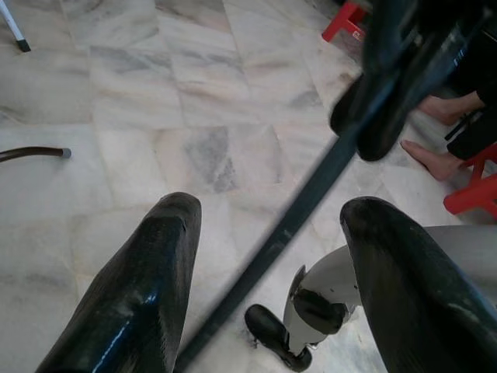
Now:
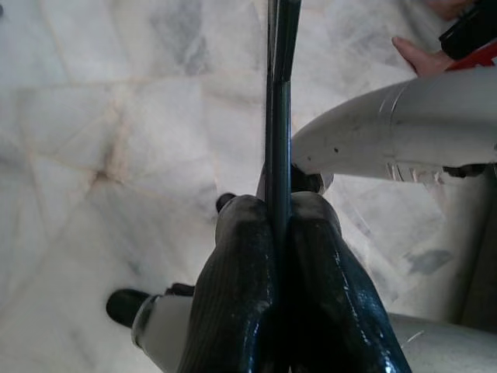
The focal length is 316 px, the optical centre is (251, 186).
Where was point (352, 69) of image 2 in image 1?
[366, 174]
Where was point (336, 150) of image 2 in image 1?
[356, 287]
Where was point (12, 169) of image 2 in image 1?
[60, 290]
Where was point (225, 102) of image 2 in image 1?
[251, 214]
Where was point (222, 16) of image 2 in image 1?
[245, 139]
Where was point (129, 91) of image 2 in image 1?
hidden
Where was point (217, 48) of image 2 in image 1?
[242, 166]
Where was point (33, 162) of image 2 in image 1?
[79, 281]
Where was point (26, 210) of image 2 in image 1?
hidden
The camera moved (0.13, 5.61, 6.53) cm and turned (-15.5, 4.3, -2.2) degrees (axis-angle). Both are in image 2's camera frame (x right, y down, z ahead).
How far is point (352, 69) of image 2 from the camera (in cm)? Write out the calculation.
Same point in image 1: (366, 174)
Lens distortion: small
Corrected for the turn = (366, 174) rotated by (15.5, -4.3, 2.2) degrees = (346, 91)
Parallax in y = 91 − 69 = 22 px
Pixels from centre = 91 − 186 = -95 px
Depth = (focal length × move down − pixels from centre × move ahead) / parallax = (316 × 5.61 − (-95) × 6.53) / 22 = (1772.76 − (-620.35)) / 22 = 2393.11 / 22 = 108.8 cm
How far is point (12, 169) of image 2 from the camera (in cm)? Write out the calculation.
Same point in image 1: (60, 290)
Lens distortion: small
Corrected for the turn = (60, 290) rotated by (15.5, -4.3, 2.2) degrees = (34, 196)
Parallax in y = 196 − 169 = 27 px
Pixels from centre = 196 − 186 = 10 px
Depth = (focal length × move down − pixels from centre × move ahead) / parallax = (316 × 5.61 − 10 × 6.53) / 27 = (1772.76 − 65.3) / 27 = 1707.46 / 27 = 63.2 cm
